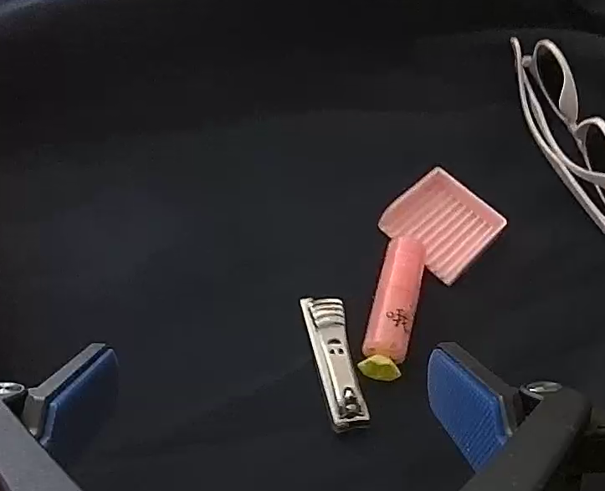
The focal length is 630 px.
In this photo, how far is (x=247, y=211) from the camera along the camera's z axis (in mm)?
272

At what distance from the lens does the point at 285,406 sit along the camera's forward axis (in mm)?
223

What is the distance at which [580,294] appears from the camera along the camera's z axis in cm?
26.4

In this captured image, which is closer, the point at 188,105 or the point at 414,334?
the point at 414,334

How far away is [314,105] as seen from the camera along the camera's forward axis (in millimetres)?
310

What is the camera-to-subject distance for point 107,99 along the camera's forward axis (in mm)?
290

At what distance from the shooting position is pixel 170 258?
25.4cm

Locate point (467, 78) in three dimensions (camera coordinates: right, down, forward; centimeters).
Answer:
(9.3, -9.2, 33.4)

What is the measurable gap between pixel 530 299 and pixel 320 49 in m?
0.17

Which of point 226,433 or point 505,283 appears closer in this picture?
point 226,433

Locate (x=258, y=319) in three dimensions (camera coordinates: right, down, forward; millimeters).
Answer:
(-17, 29, 243)

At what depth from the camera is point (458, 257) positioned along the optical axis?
0.26m

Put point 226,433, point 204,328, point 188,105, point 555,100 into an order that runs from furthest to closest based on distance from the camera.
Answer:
point 555,100 > point 188,105 > point 204,328 > point 226,433

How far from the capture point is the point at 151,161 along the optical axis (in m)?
0.28

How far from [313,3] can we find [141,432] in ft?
0.75

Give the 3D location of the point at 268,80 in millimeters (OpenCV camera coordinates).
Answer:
(-17, -83, 311)

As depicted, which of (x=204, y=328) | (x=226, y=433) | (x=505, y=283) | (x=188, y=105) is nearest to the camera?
(x=226, y=433)

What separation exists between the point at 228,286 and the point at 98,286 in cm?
5.3

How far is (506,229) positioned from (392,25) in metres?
0.13

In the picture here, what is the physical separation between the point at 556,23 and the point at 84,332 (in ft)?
1.09

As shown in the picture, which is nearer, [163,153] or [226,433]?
[226,433]

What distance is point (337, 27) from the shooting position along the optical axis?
12.71 inches

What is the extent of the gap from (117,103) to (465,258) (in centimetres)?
17.9
